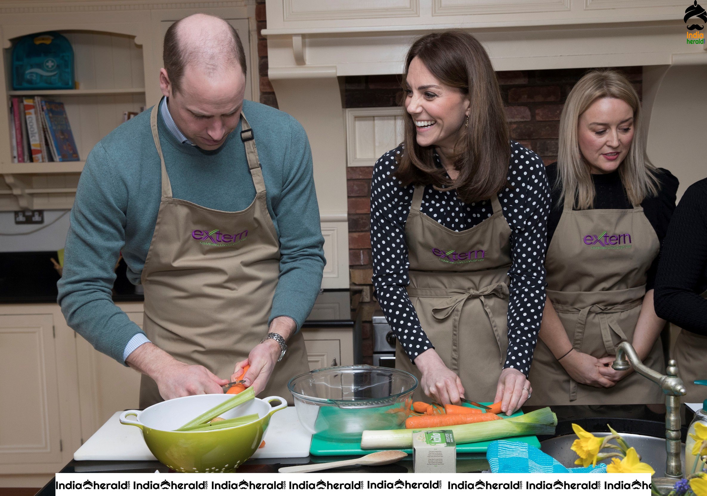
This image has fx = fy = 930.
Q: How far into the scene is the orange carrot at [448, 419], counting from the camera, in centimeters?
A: 196.6cm
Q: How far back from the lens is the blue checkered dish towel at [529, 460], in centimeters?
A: 170.6cm
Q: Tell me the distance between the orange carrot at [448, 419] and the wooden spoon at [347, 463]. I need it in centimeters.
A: 27.9cm
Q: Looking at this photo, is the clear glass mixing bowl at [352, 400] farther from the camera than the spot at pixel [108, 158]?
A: Nope
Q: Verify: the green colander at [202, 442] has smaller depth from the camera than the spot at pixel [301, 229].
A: Yep
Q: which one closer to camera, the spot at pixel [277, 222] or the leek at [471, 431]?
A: The leek at [471, 431]
